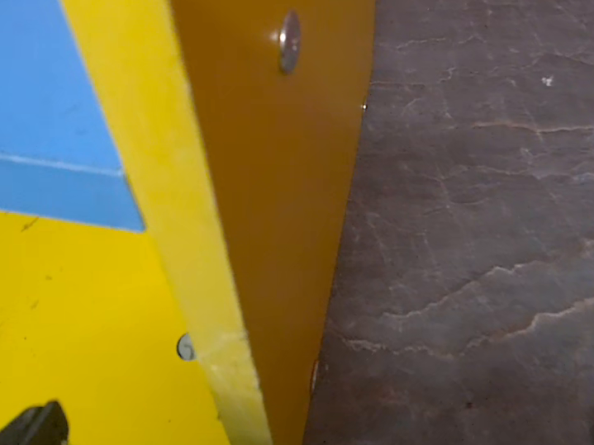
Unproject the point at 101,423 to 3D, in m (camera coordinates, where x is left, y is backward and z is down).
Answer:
(0.062, -0.192, 0.057)

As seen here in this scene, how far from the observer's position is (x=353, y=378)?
0.661 feet

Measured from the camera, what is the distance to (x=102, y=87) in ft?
0.197

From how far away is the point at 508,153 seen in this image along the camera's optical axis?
0.256 metres

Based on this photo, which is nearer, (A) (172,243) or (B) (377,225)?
(A) (172,243)

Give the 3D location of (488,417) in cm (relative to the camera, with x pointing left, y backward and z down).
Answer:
(-6.3, -19.2, 5.7)

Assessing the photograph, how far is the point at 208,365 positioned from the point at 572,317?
0.153 meters

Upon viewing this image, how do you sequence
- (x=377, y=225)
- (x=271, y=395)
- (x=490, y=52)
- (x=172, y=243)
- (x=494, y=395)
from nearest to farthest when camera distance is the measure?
(x=172, y=243) < (x=271, y=395) < (x=494, y=395) < (x=377, y=225) < (x=490, y=52)

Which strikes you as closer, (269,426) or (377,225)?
(269,426)

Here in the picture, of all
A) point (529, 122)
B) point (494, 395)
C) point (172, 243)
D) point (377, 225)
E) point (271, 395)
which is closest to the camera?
point (172, 243)

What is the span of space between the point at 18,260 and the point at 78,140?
0.173 metres

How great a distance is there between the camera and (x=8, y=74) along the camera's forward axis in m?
0.083

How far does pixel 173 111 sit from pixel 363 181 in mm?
195

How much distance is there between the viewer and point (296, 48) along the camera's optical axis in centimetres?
9.8

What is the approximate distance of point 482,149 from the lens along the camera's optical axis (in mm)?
259

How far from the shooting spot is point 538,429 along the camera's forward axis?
0.189 m

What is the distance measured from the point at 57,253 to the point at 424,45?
211mm

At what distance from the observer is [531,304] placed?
0.698 ft

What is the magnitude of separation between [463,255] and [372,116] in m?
0.083

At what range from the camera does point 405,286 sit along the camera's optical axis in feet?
0.721

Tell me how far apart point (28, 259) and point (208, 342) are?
5.94 inches

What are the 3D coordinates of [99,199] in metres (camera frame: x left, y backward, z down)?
(0.027, -0.077, -0.004)

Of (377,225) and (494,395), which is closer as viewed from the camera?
(494,395)
